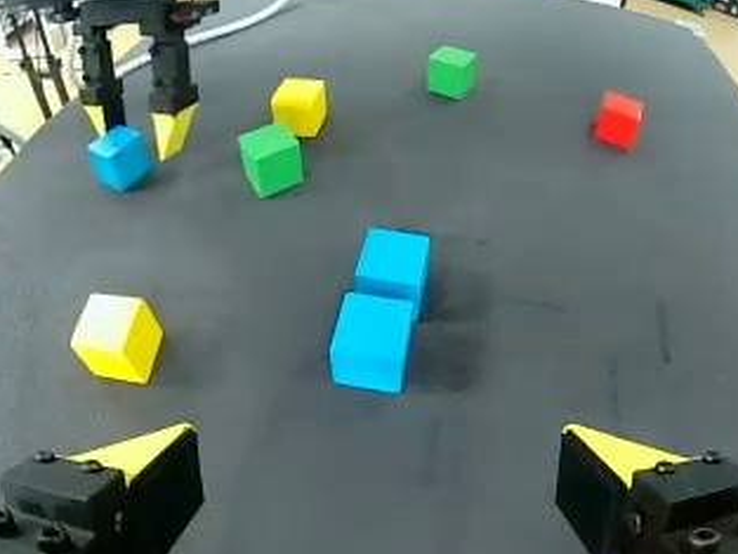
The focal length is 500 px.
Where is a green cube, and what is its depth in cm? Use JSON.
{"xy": [269, 152], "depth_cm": 27.9}
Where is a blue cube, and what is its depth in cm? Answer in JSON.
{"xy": [373, 328], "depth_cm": 20.1}
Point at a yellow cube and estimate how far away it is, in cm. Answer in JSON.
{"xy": [116, 335], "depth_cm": 19.1}
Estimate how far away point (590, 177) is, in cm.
32.0
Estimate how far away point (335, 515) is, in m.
0.176
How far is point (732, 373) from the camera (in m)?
0.218
